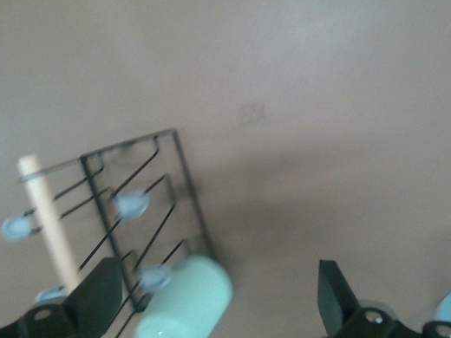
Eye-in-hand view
> Am I, at my fingertips, closer than 7.9 in to the holder at (130,204)?
[a] Yes [b] No
[a] Yes
